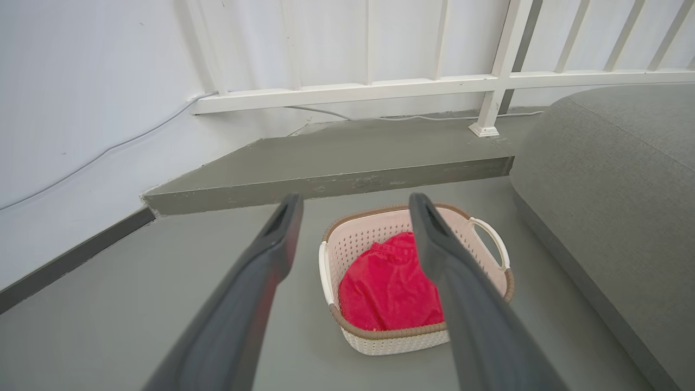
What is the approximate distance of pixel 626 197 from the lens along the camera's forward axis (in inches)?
14.33

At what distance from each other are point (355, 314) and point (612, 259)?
410 mm

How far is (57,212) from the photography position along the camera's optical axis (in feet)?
1.764

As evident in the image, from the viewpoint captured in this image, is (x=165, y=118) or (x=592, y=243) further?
(x=165, y=118)

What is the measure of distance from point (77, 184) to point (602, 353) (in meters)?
1.062

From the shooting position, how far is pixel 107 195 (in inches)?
23.76

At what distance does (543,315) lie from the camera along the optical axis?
47.6 centimetres

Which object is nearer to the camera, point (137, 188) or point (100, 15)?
point (100, 15)

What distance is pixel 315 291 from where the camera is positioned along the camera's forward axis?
21.22 inches

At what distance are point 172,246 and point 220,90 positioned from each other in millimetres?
410

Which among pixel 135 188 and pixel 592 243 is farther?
pixel 135 188

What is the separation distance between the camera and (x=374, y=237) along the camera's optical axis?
21.38 inches

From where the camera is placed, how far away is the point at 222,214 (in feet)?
2.365

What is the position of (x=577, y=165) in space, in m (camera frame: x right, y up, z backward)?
(0.394, 0.036, -0.442)

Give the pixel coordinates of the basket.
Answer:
(391, 342)

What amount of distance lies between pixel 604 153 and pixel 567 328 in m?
0.310

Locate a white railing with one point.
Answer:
[379, 87]

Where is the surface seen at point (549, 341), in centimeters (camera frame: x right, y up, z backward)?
(35.2, -26.9, -44.3)

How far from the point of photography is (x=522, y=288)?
0.519 m
